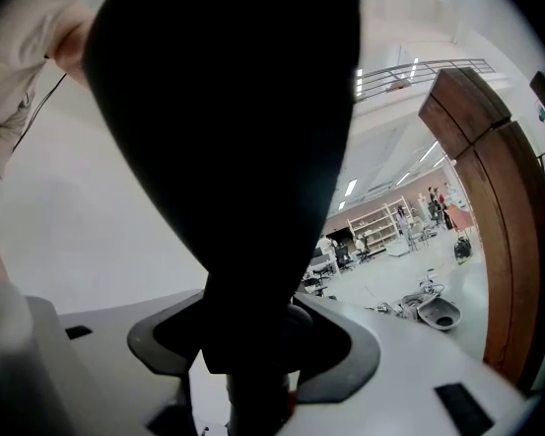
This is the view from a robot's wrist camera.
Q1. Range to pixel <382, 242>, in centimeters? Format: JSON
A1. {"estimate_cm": 554.7}

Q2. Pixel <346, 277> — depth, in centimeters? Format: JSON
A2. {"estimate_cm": 442.6}

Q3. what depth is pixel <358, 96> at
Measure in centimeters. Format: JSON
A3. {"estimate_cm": 225.8}

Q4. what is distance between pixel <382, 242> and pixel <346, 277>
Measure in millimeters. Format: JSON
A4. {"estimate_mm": 2652}

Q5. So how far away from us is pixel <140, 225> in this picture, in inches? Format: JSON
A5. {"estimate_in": 25.9}

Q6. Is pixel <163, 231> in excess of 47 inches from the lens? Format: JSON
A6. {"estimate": false}

